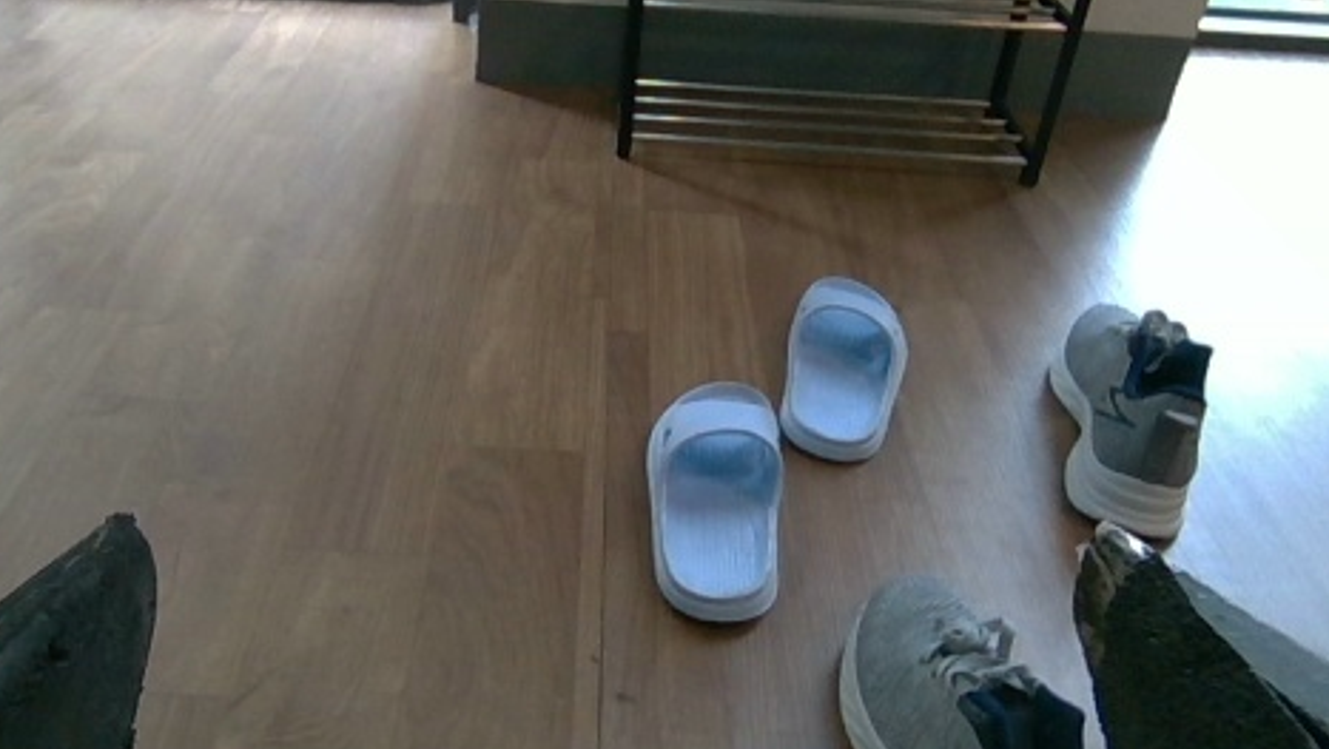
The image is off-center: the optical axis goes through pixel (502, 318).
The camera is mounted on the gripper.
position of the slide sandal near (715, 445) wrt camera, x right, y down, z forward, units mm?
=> [146, 87, 782]
